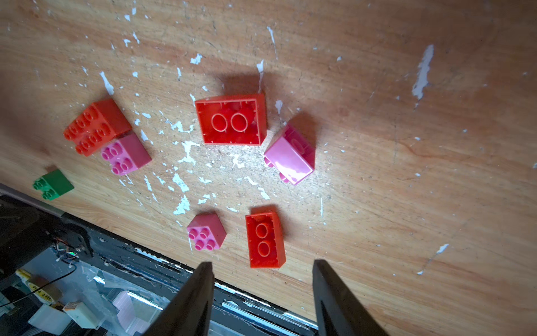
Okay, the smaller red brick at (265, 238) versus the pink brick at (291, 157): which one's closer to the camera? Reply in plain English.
Out of the smaller red brick at (265, 238) and the pink brick at (291, 157), closest to the camera is the pink brick.
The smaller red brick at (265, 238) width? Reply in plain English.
For the smaller red brick at (265, 238), the width is 4 cm.
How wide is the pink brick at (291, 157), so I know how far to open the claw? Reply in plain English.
The pink brick at (291, 157) measures 3 cm across.
